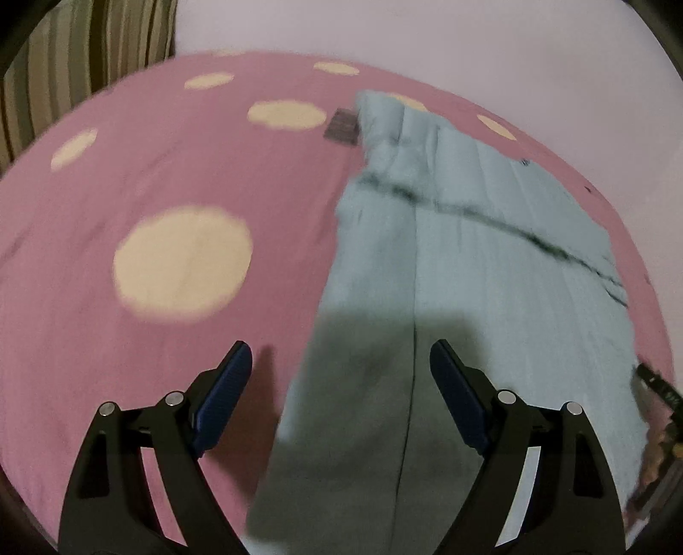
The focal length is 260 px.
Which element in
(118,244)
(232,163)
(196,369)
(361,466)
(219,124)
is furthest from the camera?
(219,124)

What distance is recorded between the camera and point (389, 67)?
0.547 m

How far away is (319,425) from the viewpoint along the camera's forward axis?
104 millimetres

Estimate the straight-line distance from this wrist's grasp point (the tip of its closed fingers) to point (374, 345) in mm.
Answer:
17

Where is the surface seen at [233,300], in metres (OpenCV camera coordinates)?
(-0.065, 0.013, 0.147)

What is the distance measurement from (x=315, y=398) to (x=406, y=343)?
55 mm

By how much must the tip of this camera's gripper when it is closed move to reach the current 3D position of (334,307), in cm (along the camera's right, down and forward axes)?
(-0.4, -2.0, 0.5)

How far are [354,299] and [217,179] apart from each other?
17.0 centimetres

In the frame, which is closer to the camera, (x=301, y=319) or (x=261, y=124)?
(x=301, y=319)

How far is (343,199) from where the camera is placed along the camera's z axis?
0.631 ft

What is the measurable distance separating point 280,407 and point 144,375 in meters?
0.080

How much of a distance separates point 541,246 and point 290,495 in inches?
12.16

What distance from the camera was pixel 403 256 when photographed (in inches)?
6.47

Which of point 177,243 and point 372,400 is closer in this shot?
point 372,400

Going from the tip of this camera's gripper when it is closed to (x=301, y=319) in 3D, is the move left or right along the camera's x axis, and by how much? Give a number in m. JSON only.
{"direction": "left", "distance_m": 0.023}

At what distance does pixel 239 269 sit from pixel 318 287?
0.053 m

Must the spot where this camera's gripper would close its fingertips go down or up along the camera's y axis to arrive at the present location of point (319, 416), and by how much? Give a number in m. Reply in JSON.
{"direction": "down", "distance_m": 0.028}

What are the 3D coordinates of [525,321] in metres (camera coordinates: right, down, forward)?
(0.137, 0.032, 0.159)

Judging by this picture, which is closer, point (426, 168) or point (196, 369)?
point (196, 369)

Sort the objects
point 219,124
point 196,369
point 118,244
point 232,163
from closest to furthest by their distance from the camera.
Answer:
point 196,369, point 118,244, point 232,163, point 219,124

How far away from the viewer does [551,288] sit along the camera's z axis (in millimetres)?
191

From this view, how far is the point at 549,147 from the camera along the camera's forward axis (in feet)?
1.818

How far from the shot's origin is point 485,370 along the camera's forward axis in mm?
132

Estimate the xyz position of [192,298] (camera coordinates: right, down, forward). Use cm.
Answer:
(-9.1, 1.2, 14.1)

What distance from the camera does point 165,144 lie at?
22.6cm

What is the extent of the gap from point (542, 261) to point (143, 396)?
1.118 feet

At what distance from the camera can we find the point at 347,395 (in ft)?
0.372
